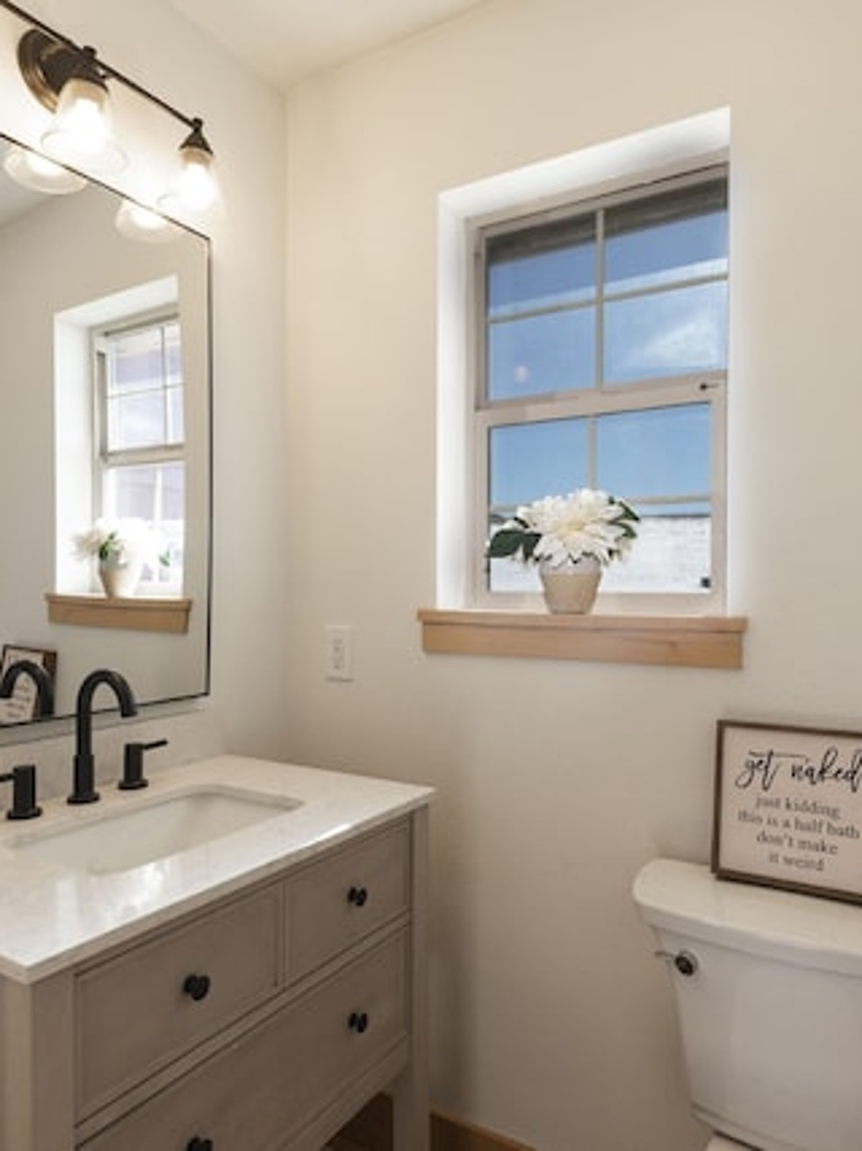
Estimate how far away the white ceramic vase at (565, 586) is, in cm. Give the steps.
Edges: (538, 573), (602, 573)
True size ≈ 12.7 cm
Size in pixels = 602 - 538 = 64 px
Focal length ≈ 760 px
Depth = focal length · true size / size in pixels = 760 · 12.7 / 64 = 150.8 cm
